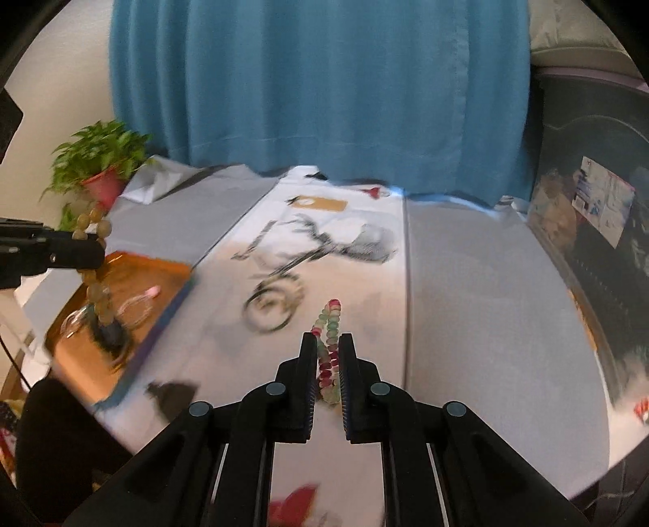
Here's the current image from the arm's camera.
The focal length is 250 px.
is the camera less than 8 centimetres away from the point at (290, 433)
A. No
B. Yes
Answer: B
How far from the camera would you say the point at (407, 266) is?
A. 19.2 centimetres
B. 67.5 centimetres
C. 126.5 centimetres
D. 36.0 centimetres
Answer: D
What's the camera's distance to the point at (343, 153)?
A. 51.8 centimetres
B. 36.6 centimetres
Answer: A
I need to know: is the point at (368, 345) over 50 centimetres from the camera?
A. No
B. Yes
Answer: A
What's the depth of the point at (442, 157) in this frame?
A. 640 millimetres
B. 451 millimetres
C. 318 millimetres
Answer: B
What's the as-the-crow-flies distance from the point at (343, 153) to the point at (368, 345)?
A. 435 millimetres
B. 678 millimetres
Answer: A
